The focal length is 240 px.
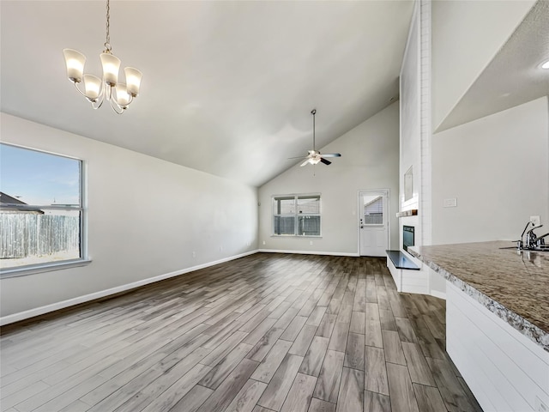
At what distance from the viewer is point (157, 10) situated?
7.66 feet

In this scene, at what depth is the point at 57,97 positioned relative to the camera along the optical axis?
281cm

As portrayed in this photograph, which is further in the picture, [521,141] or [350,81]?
[350,81]

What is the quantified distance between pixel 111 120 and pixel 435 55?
15.9ft

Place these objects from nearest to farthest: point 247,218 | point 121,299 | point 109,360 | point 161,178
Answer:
1. point 109,360
2. point 121,299
3. point 161,178
4. point 247,218

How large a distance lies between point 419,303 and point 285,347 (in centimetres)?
224

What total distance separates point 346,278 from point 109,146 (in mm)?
4849

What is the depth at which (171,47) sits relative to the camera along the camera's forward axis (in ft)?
8.89

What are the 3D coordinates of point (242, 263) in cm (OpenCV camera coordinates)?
(-87, 154, 645)

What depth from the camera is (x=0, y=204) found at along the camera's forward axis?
2.81m

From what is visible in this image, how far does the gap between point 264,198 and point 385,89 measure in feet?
16.1

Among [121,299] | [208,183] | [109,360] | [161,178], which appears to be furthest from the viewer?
[208,183]

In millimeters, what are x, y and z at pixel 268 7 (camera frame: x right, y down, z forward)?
(-76, -2332, 2795)

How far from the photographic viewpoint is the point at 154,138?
4113 mm

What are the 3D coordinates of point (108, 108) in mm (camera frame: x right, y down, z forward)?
(-2249, -1319, 3225)

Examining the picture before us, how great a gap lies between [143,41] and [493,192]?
4.50m

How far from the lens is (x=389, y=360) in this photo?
2.02 meters

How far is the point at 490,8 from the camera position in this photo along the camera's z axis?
2.09 meters

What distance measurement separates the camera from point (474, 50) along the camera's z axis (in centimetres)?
236

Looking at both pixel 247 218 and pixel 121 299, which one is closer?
pixel 121 299

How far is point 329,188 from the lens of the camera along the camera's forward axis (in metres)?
7.72

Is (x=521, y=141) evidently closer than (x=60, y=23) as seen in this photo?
No

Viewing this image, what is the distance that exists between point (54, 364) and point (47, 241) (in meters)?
1.90
